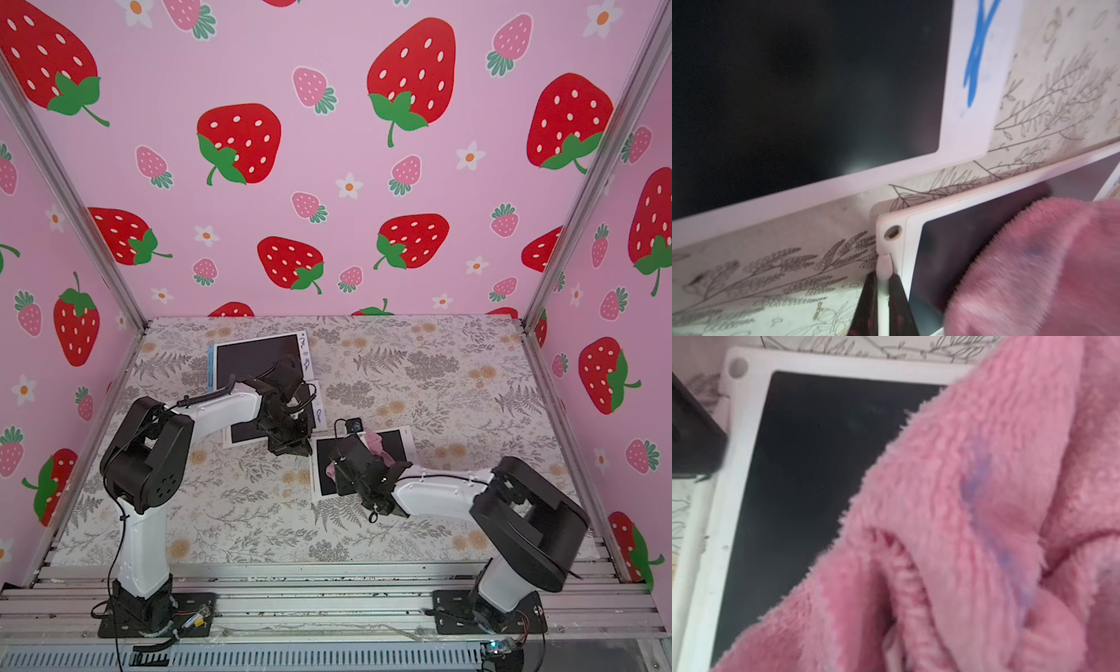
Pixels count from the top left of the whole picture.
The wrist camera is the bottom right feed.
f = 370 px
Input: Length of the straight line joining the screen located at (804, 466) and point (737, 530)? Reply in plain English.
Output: The distance from the screen located at (804, 466) to point (737, 530) is 3.4 cm.
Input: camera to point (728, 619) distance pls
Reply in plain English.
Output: Looking through the camera, point (728, 619) is about 14.5 cm away.
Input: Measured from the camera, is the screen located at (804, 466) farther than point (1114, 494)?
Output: Yes.
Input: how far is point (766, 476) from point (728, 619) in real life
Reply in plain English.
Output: The real-world distance between point (728, 619) and point (766, 476) is approximately 5.1 cm.
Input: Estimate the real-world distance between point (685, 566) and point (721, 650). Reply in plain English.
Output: In the real scene, point (685, 566) and point (721, 650) are separated by 3.3 cm, point to point.
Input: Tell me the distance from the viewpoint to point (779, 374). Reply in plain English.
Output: From the lens, point (779, 374) is about 16.1 cm away.
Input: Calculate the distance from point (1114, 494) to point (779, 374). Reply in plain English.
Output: Measured point to point, point (1114, 494) and point (779, 374) are 13.8 cm apart.
